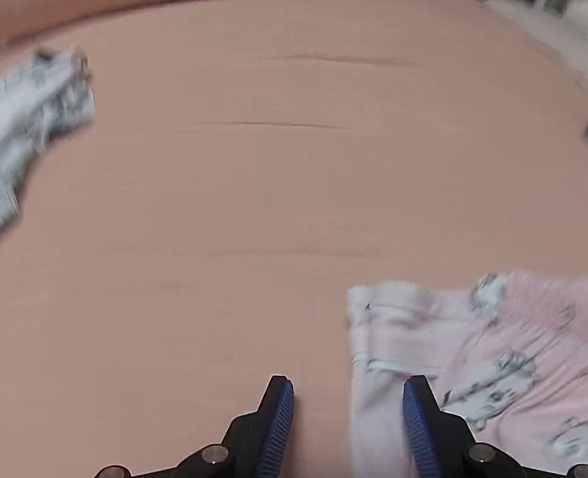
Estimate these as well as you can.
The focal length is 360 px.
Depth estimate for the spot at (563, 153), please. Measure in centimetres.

Around 28.3cm.

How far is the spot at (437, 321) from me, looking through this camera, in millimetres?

Around 154mm.

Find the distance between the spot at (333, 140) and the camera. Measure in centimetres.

Around 25.2cm.

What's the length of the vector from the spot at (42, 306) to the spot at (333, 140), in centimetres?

Around 21.6cm.

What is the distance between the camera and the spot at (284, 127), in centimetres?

Around 26.0cm.

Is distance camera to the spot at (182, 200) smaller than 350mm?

Yes.

